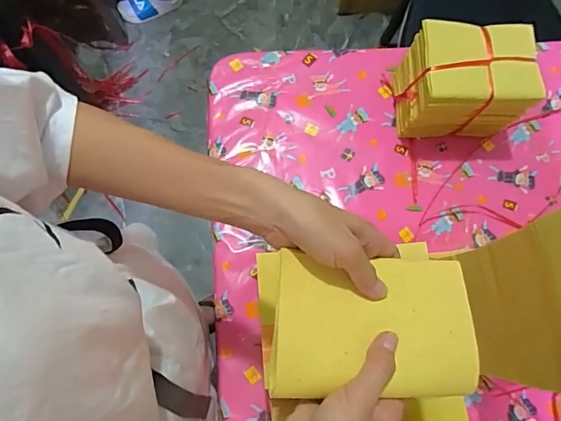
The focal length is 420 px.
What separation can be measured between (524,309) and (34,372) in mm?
453

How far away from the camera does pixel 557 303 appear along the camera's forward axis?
408mm

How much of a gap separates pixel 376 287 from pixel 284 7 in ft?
4.873

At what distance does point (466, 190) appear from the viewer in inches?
26.75

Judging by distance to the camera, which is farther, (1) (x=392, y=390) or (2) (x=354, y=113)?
(2) (x=354, y=113)

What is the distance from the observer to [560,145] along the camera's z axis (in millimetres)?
700

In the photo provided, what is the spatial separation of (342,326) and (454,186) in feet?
1.449

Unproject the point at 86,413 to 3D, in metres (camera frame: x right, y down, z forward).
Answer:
(-0.118, 0.124, 0.253)

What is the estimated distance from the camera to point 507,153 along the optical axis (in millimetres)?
698

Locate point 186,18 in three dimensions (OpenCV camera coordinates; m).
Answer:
(-0.348, -0.709, 1.533)

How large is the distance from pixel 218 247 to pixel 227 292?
6.9 centimetres

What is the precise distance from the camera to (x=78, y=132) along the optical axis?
1.074 feet

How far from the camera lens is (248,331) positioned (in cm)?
61.1

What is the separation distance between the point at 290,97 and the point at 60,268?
1.683 ft

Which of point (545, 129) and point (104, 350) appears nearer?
point (104, 350)

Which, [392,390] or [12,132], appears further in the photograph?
[392,390]

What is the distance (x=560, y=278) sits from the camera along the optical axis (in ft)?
1.313

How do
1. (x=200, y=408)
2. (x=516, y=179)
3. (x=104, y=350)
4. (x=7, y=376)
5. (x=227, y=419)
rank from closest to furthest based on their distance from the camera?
(x=7, y=376) < (x=104, y=350) < (x=200, y=408) < (x=227, y=419) < (x=516, y=179)

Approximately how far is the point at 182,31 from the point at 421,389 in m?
1.512

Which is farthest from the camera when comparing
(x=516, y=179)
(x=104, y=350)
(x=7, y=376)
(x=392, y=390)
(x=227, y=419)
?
(x=516, y=179)

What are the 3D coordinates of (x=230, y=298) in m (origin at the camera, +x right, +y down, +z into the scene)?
(-0.074, 0.131, 0.617)

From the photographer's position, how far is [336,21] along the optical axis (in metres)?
1.608

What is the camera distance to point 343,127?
0.687m
